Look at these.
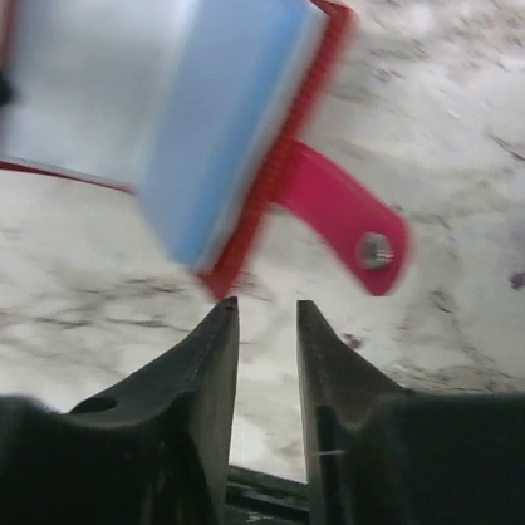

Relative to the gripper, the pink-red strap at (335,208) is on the right.
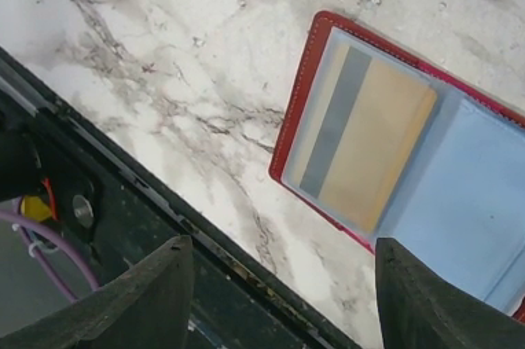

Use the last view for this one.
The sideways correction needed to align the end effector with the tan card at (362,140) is 0.04 m right.
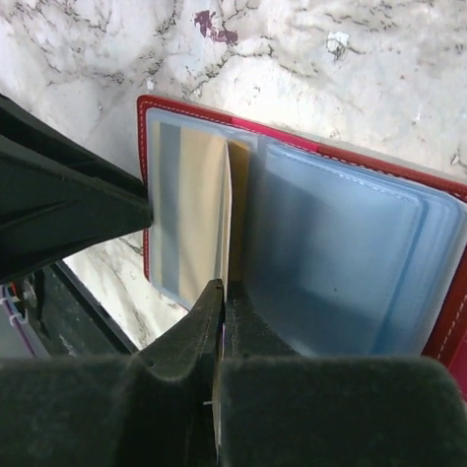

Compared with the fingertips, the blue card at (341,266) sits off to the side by 0.04 m right.
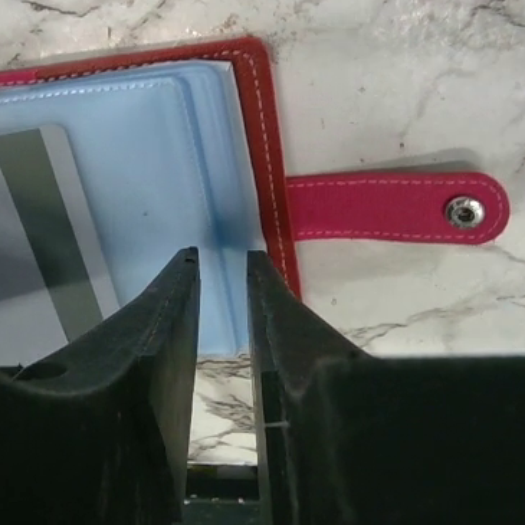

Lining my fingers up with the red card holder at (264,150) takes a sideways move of 0.01 m right.
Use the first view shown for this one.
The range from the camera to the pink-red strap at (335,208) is 0.15 m.
